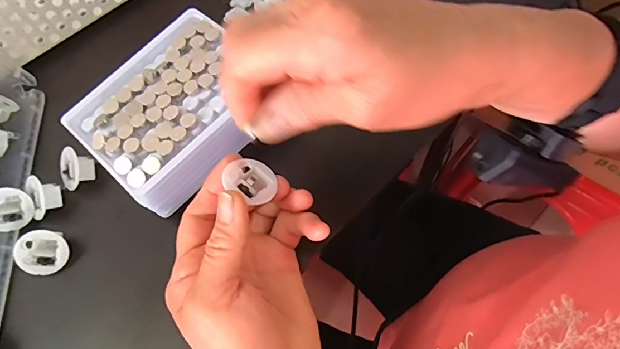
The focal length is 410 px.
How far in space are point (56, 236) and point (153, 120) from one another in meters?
0.111

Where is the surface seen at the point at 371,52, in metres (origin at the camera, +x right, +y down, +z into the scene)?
(0.023, -0.046, 0.155)

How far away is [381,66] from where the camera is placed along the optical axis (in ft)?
0.519

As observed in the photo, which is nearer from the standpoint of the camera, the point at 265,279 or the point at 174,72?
the point at 265,279

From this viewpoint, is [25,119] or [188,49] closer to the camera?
[188,49]

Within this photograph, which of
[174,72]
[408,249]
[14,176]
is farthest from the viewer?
[408,249]

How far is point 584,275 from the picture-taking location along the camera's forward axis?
21.8 centimetres

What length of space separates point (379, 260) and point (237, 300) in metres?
0.366

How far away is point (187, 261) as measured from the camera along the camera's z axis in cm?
24.0

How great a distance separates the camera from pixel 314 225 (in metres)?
0.245

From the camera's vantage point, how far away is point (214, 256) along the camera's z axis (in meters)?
0.222

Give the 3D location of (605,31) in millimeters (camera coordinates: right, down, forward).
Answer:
(155, -75, 213)

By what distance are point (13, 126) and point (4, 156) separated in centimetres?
2.7

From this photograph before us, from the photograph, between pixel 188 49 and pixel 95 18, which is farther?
pixel 95 18

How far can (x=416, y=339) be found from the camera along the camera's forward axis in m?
0.312

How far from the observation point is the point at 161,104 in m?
0.282

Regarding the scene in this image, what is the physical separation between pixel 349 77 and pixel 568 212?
25.66 inches

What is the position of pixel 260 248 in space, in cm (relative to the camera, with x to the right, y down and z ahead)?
(-3.2, 4.8, 26.5)

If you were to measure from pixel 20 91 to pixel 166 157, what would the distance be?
0.613 feet

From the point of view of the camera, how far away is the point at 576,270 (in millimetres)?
226

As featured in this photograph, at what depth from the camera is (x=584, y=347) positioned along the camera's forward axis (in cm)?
19.3

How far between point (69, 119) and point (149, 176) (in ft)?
0.276

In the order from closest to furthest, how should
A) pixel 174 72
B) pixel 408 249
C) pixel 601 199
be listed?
pixel 174 72
pixel 408 249
pixel 601 199
